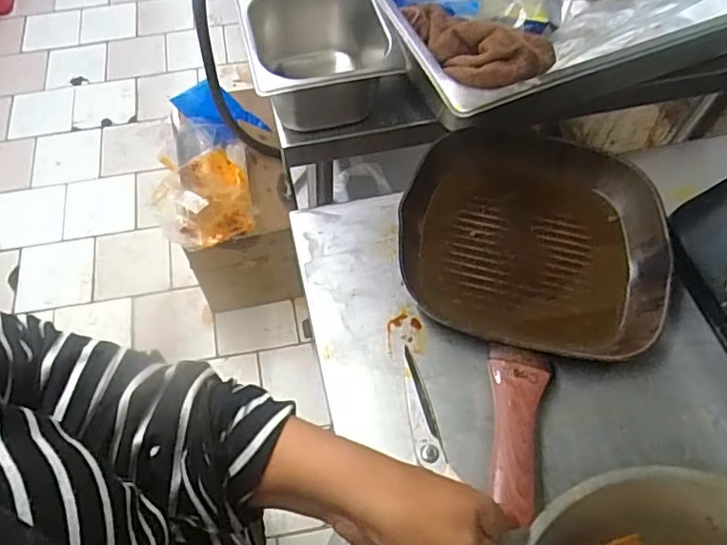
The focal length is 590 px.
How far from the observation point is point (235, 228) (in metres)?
1.285

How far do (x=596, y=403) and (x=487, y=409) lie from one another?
9.4 cm

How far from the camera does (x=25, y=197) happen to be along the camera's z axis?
1.703m

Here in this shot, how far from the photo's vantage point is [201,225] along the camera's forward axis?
1.177 meters

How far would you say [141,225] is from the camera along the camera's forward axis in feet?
5.404

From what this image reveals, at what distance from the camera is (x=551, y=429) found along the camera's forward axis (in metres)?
0.530

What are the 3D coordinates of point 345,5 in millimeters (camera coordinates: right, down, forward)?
(-22, -315, 670)

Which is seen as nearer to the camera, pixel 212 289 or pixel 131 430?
pixel 131 430

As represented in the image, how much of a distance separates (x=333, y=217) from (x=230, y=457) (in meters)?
0.344

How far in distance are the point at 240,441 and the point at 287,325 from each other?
1208 mm

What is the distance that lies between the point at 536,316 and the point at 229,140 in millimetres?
1005

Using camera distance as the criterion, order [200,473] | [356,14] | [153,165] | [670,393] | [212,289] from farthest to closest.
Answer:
1. [153,165]
2. [212,289]
3. [356,14]
4. [670,393]
5. [200,473]

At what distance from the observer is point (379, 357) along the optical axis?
555 mm

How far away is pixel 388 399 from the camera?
21.46 inches

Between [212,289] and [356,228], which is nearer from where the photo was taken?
[356,228]

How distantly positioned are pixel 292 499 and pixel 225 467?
4.4 cm

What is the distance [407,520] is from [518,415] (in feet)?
0.670

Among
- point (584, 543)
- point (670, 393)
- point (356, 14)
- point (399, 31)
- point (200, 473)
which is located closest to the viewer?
point (200, 473)

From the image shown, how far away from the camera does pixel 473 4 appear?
2.178 ft

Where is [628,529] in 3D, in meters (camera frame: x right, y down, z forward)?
(0.186, 0.181, 0.456)

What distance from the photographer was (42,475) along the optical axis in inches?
8.67

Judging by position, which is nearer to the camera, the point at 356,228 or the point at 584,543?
the point at 584,543

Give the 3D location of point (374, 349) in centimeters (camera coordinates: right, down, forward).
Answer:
(0.9, 7.1, 56.0)
